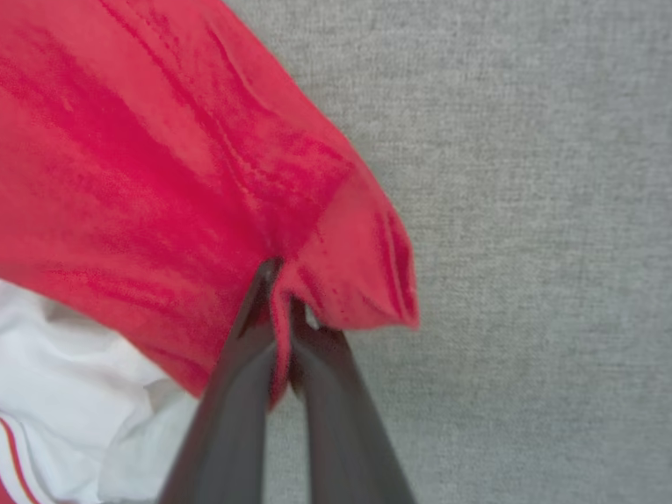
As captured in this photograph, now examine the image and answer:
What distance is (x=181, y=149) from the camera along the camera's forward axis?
11.1 centimetres

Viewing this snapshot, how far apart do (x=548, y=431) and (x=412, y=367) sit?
0.050 meters

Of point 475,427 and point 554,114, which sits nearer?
point 554,114

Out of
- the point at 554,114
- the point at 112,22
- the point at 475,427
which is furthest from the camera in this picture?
the point at 475,427

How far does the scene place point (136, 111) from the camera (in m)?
0.109

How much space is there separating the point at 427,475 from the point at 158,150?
138 millimetres

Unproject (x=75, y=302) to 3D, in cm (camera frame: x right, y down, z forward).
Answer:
(-7.6, 1.5, 11.8)

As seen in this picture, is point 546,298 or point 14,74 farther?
point 546,298

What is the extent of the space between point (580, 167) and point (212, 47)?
0.107 meters

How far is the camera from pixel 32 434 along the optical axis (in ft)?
0.423

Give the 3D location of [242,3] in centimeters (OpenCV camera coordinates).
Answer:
(-2.5, -6.8, 11.3)

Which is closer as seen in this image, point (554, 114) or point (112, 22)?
point (112, 22)

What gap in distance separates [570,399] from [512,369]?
2.2 cm

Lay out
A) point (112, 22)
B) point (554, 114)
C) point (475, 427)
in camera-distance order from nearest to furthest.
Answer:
point (112, 22) → point (554, 114) → point (475, 427)

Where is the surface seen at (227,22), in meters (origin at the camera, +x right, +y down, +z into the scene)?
(-0.029, -0.062, 0.110)

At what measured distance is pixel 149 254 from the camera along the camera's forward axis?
4.66 inches

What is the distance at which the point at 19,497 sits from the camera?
143mm

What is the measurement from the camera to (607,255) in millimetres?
136

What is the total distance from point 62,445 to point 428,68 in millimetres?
158

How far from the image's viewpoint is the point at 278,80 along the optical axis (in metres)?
0.113

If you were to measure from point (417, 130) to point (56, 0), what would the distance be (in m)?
0.105

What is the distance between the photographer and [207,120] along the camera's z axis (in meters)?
0.111

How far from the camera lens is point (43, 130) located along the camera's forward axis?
0.366 feet
